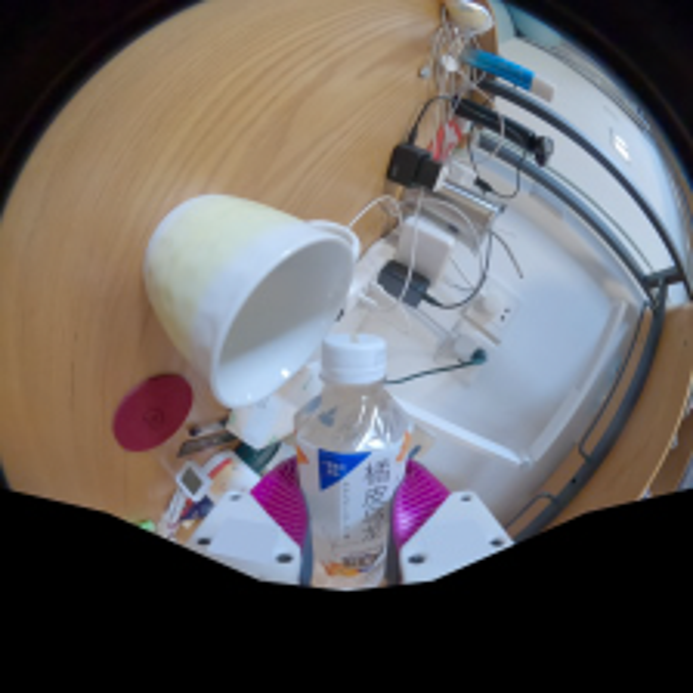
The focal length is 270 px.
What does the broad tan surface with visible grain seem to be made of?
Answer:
It seems to be made of wood or a wood-look laminate.
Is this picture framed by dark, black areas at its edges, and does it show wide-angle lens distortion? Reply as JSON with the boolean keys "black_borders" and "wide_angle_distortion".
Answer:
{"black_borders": true, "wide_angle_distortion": true}
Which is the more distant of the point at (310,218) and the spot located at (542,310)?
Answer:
the spot located at (542,310)
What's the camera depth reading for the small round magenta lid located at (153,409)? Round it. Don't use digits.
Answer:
seventeen centimetres
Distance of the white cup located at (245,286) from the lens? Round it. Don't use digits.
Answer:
seven centimetres
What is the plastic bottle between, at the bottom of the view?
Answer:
The bottle is between the magenta fingers of the gripper.
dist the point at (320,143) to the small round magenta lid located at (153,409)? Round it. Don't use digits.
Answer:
twenty-four centimetres
